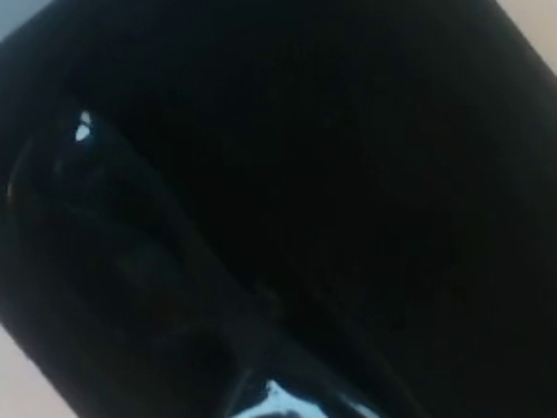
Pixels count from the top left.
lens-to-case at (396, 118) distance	261mm.
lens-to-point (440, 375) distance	262mm.
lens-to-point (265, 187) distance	263mm.
